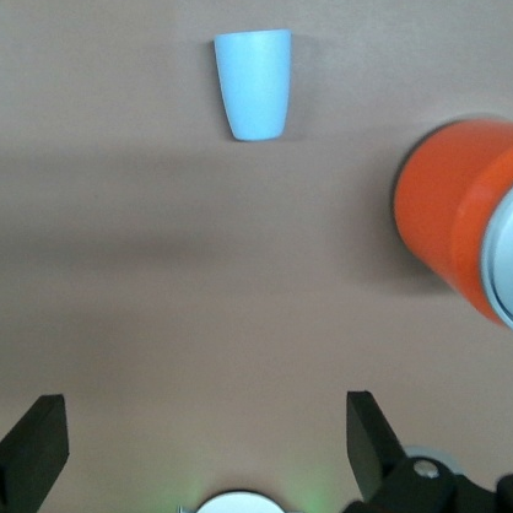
am i left of the cup
Return a boolean.
true

How far back from the lens is the cup? [inches]
18.3

Vertical offset of the cup w.r.t. gripper axis, gripper frame. [inches]
6.5 up

